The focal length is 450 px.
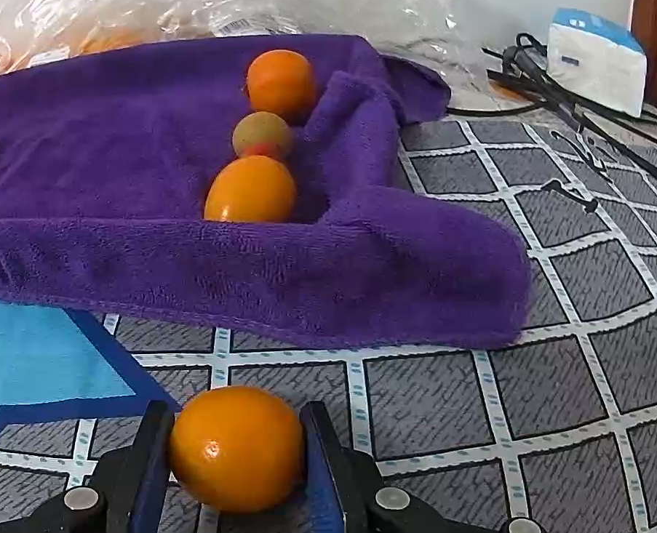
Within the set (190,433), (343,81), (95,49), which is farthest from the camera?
(95,49)

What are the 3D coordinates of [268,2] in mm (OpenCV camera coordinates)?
(-36, -203, 299)

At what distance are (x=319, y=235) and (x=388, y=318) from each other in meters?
0.04

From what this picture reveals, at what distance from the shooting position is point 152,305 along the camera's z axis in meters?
0.14

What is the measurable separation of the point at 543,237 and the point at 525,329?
5.4 cm

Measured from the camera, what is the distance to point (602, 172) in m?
0.23

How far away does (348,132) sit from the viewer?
0.20 m

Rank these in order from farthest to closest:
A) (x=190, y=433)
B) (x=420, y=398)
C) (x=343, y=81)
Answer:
(x=343, y=81)
(x=420, y=398)
(x=190, y=433)

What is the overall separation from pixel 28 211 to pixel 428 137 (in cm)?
21.4

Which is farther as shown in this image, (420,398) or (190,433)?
(420,398)

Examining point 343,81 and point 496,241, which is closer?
point 496,241

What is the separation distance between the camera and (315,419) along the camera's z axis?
104 millimetres

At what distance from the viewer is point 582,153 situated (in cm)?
23.7

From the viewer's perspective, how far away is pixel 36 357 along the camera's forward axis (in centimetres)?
13.4

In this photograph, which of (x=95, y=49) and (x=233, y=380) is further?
(x=95, y=49)

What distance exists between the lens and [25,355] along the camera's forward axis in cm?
13.4

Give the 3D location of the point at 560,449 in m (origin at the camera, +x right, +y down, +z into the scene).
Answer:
(0.073, 0.052, 0.114)

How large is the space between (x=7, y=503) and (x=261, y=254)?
4.34 inches

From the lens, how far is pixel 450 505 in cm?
10.5

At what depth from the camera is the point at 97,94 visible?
0.28m

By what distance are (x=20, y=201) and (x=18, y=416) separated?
0.13 metres

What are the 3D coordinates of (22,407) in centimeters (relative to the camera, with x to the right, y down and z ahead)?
(-10.1, 4.7, 11.9)

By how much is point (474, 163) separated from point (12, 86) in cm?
34.2
